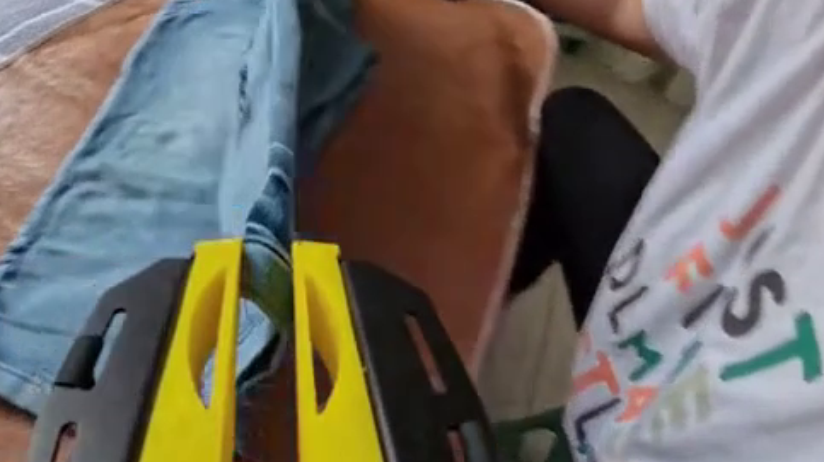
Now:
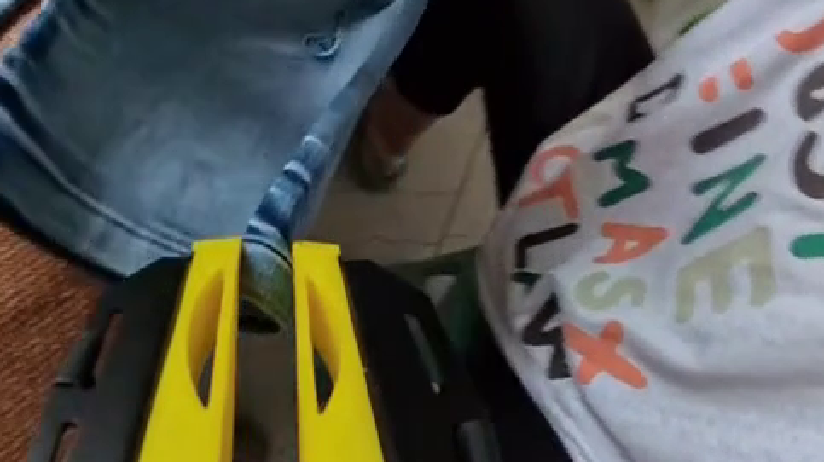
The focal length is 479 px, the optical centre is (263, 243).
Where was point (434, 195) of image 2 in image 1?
[520, 357]
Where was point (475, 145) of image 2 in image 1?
[543, 301]
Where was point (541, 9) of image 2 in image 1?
[595, 213]
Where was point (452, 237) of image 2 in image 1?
[538, 391]
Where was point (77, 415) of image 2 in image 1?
on the gripper
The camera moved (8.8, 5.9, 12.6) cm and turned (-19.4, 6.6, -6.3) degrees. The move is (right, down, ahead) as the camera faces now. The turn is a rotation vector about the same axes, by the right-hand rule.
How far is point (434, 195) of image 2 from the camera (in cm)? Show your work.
In image 1: (520, 357)
Lens distortion: too large to triangulate
Depth by eye ~ 96.7 cm
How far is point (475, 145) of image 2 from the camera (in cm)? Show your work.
In image 1: (543, 301)
Lens distortion: too large to triangulate
Depth by eye ~ 102.7 cm
